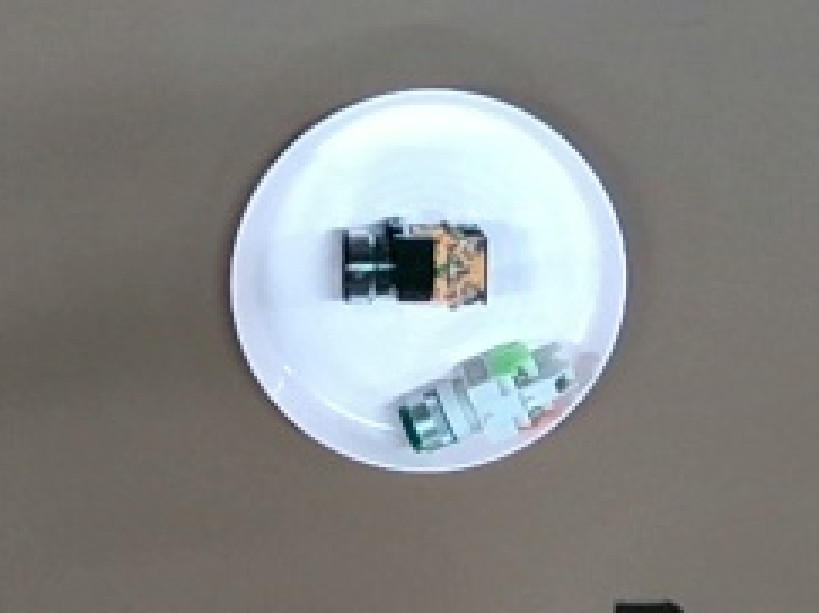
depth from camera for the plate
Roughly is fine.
0.61 m
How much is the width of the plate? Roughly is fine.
0.19 m
